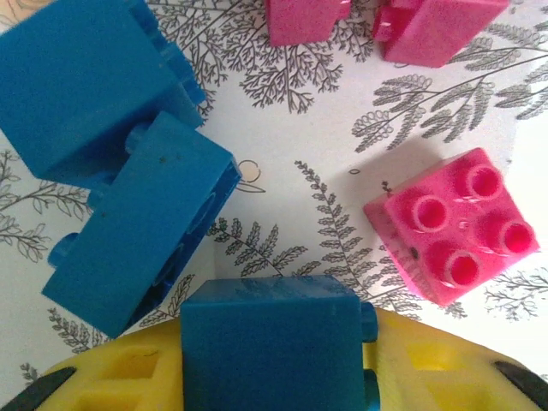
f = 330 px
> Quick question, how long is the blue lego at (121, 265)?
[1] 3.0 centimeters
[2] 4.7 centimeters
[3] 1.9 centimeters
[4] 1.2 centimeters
2
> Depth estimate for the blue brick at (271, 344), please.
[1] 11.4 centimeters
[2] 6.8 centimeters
2
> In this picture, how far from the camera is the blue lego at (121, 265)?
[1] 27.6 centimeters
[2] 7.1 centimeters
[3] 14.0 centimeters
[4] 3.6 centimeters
2
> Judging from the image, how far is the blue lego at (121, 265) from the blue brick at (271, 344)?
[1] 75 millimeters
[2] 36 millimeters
2
